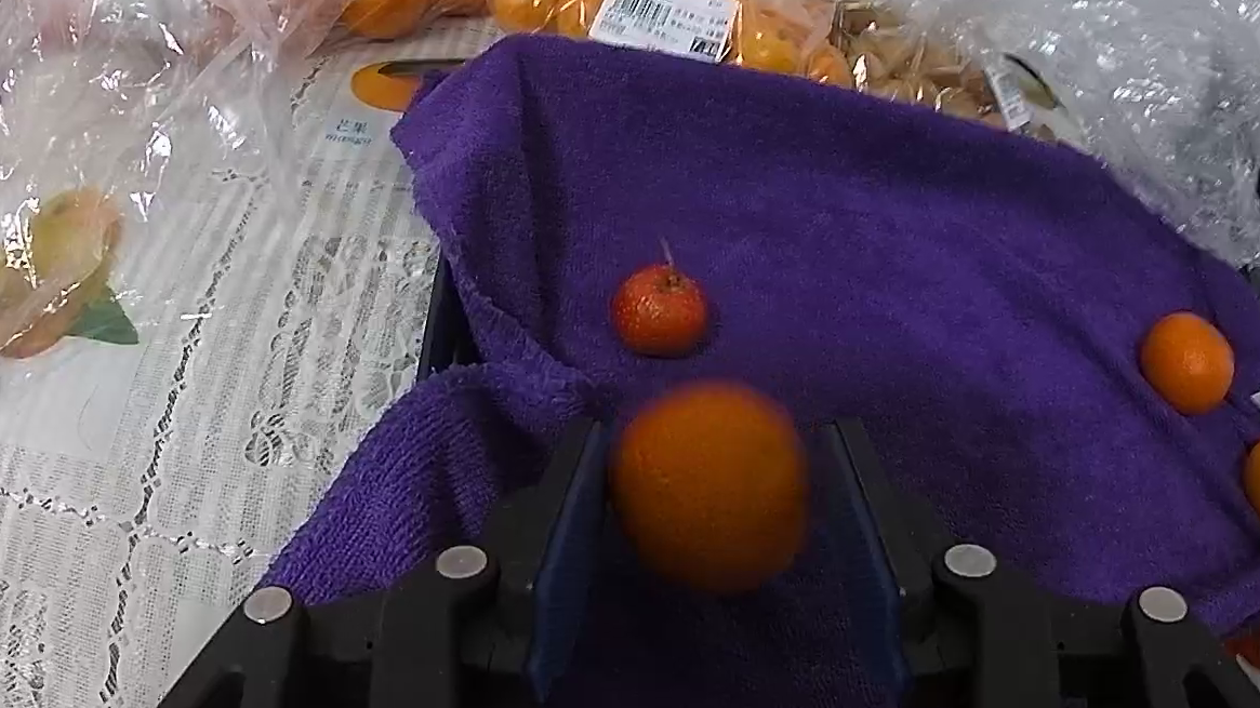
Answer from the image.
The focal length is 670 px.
1. If pixel rows were numbered from the bottom of the photo upward, which of the orange near <710, 473> or the small red fruit near <661, 303> would sit on a lower-numbered row?
A: the orange
B: the small red fruit
A
2. Which of the small red fruit near <661, 303> or the orange near <710, 473> could the wrist camera touch with a shorter straight move?
A: the small red fruit
B: the orange
B
3. If you crop this photo from the bottom edge upward, is the small red fruit near <661, 303> the last of the two to be cut away, compared with the orange near <710, 473>?
A: no
B: yes
B
